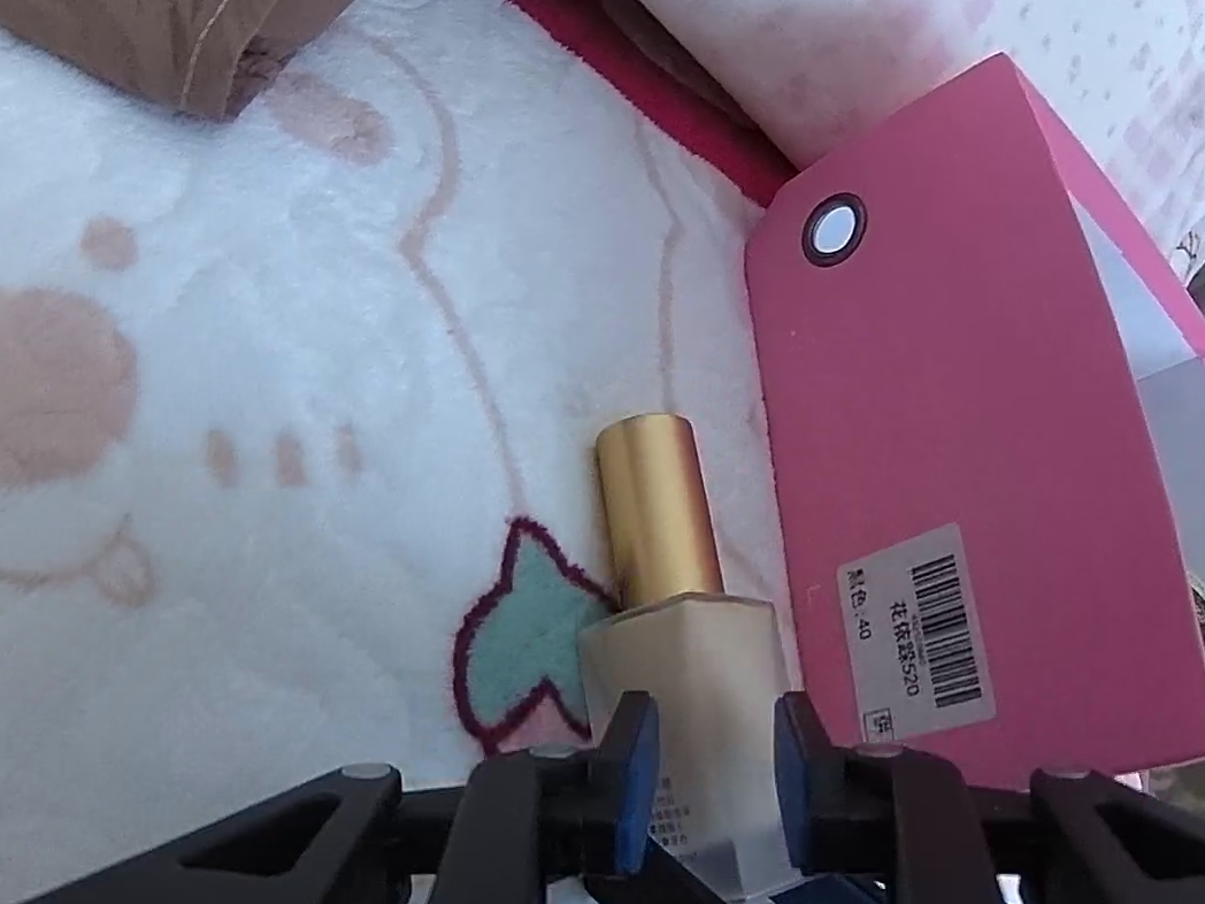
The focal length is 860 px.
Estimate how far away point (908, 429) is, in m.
0.223
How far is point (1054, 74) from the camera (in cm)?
31.0
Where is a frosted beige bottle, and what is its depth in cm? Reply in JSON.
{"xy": [693, 646], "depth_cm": 15.7}
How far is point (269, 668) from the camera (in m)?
0.131
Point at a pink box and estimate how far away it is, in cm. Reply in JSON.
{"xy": [1013, 438], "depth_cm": 20.0}
